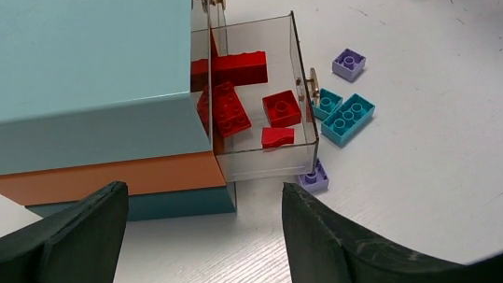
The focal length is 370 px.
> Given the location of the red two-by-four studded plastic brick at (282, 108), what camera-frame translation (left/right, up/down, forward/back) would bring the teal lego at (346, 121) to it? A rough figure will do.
9 cm left / 1 cm up / 7 cm back.
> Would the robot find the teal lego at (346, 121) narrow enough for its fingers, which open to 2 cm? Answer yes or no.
No.
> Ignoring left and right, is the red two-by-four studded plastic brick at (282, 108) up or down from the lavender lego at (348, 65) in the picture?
Down.
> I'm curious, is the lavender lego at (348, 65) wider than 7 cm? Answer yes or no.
No.
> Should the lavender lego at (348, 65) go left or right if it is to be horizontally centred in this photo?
Left.
